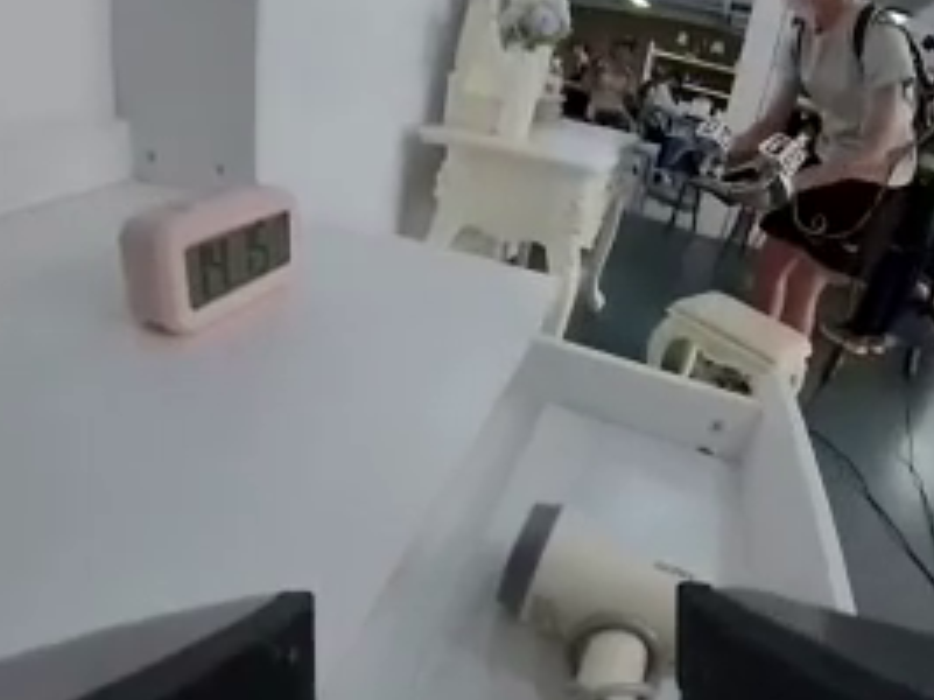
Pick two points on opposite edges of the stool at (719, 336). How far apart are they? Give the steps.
Real size ~ 42.8 cm
Edge pixels: (658, 328), (810, 348)
Apparent size = sqrt((810 - 658)**2 + (348 - 328)**2) = 153 px
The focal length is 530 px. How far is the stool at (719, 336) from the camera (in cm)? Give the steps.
Distance = focal length * real size / apparent size = 530 * 42.8 / 153 = 148.3 cm
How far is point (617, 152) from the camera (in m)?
1.481
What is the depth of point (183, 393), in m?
0.279
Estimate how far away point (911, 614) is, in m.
1.070
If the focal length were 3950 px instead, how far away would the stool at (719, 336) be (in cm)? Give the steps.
Distance = focal length * real size / apparent size = 3950 * 42.8 / 153 = 1105.0 cm
